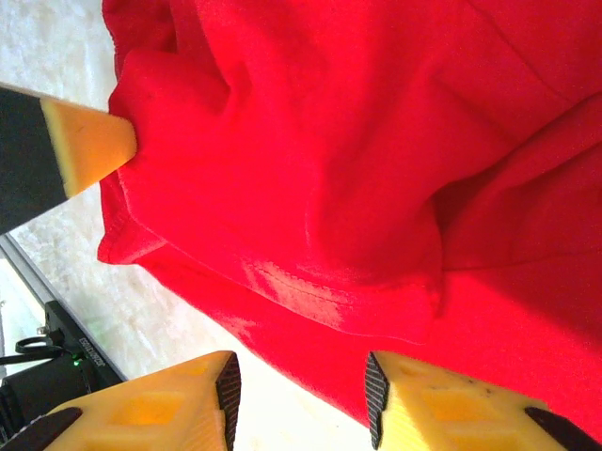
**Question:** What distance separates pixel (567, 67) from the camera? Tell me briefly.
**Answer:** From the lens, pixel (567, 67) is about 9.3 centimeters away.

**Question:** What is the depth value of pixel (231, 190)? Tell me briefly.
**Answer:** From where the picture was taken, pixel (231, 190) is about 14.2 centimeters away.

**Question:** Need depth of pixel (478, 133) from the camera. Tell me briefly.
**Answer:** The range from the camera to pixel (478, 133) is 10.7 centimeters.

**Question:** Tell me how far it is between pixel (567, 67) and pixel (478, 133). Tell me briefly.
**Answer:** Going straight from pixel (567, 67) to pixel (478, 133) covers 2.5 centimeters.

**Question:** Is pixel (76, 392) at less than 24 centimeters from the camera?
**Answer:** No

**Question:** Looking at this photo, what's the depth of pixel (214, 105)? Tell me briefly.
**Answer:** Along the camera's viewing axis, pixel (214, 105) is 14.4 centimeters out.

